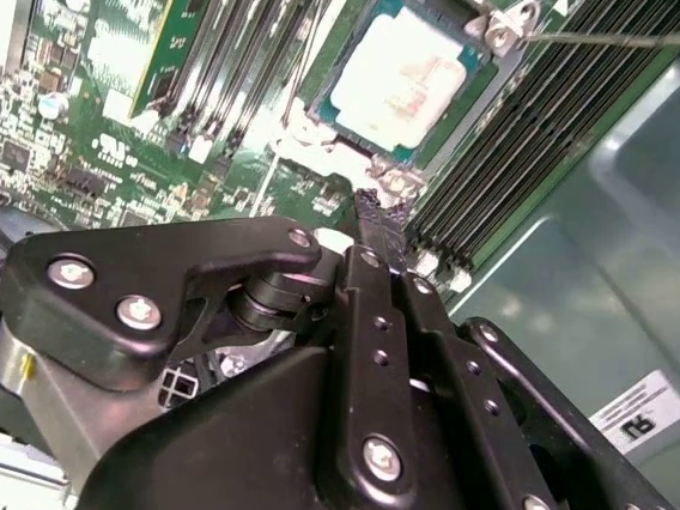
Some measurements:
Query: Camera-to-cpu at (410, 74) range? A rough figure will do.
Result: Approx. 186 mm.
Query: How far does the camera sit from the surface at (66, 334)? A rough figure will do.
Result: Approx. 64 mm.
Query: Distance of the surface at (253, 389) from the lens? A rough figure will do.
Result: Approx. 72 mm.
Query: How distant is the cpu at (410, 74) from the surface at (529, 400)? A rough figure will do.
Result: Approx. 132 mm.
